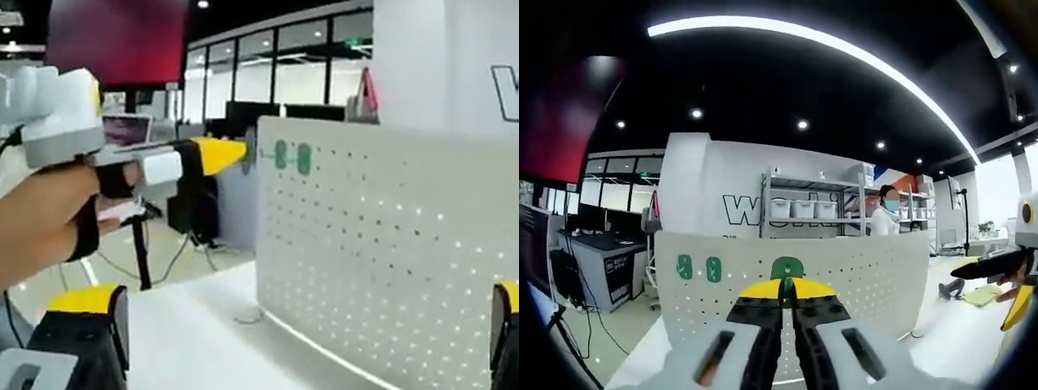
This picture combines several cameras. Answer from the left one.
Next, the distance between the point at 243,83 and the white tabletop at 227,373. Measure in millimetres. 5176 mm
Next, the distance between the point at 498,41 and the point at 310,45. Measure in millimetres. 2653 mm
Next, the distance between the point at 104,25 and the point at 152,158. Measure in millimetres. 673 mm
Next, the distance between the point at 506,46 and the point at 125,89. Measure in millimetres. 2673 mm
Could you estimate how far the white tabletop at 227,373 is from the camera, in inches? 17.6 in
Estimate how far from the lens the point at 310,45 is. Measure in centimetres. 404.5 cm
